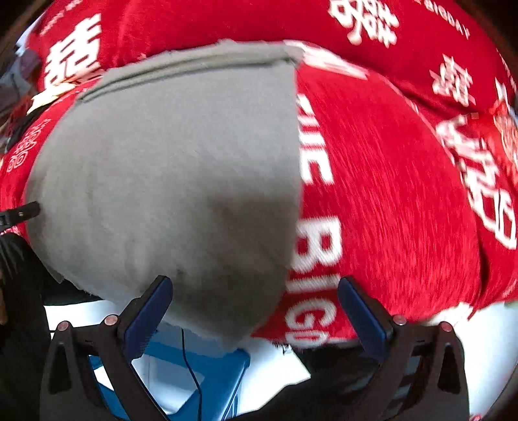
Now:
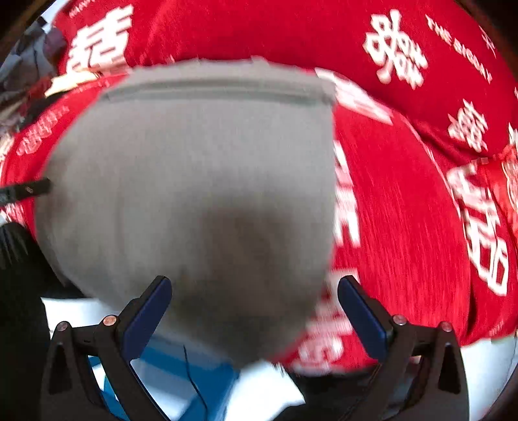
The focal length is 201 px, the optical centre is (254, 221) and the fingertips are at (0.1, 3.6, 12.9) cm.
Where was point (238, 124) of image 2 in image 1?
[202, 98]
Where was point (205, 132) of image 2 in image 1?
[173, 112]
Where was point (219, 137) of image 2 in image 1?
[186, 114]
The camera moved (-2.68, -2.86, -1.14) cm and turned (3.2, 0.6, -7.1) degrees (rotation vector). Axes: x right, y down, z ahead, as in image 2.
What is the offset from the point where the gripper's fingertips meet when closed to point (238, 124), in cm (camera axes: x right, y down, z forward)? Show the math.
Same point in image 1: (202, 98)
Lens distortion: too large to triangulate
Depth by eye ~ 18.8 cm
Right of the camera ~ -1.6 cm
Down from the camera ~ -9.9 cm
Offset = (right, down, depth) - fingertips = (-1.6, -9.9, 18.8) - (0.1, 3.6, 12.9) = (-1.7, -13.5, 5.9) cm
Is that point where the fingertips would close? no
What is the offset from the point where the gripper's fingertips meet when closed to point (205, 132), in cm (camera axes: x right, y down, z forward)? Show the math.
Same point in image 1: (173, 112)
Lens distortion: too large to triangulate
Depth by eye ~ 18.1 cm
Right of the camera ~ -4.8 cm
Down from the camera ~ -8.7 cm
Offset = (right, down, depth) - fingertips = (-4.8, -8.7, 18.1) - (0.1, 3.6, 12.9) = (-4.9, -12.3, 5.2) cm
Is that point where the fingertips would close? no
